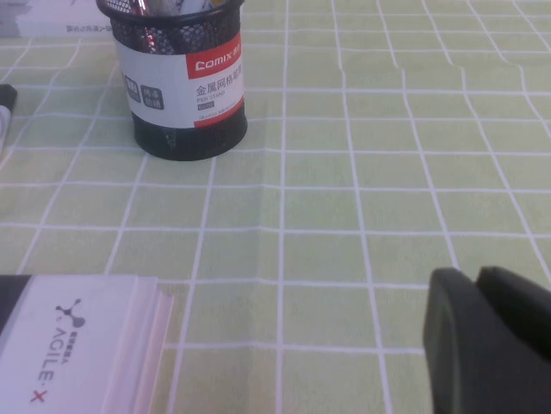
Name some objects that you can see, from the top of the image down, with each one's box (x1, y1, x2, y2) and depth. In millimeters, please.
- black mesh pen holder: [96, 0, 247, 160]; 312 mm
- white box: [0, 0, 112, 37]; 492 mm
- white box: [0, 275, 172, 414]; 235 mm

